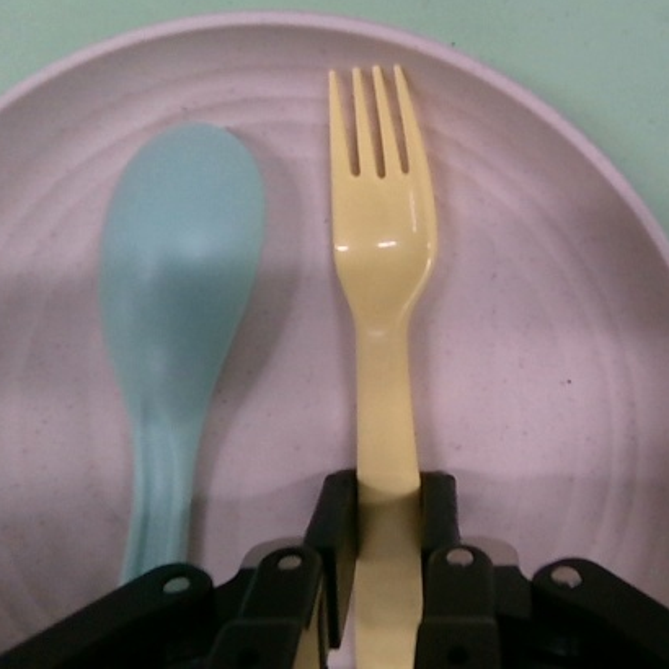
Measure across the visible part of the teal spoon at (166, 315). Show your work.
Actual size ≈ 9.1 cm
Opposite edges: (132, 488), (205, 125)
Apparent size = √((205 − 132)² + (488 − 125)²) = 370 px
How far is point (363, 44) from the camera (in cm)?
13.7
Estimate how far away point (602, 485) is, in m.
0.159
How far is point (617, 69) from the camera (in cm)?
15.4
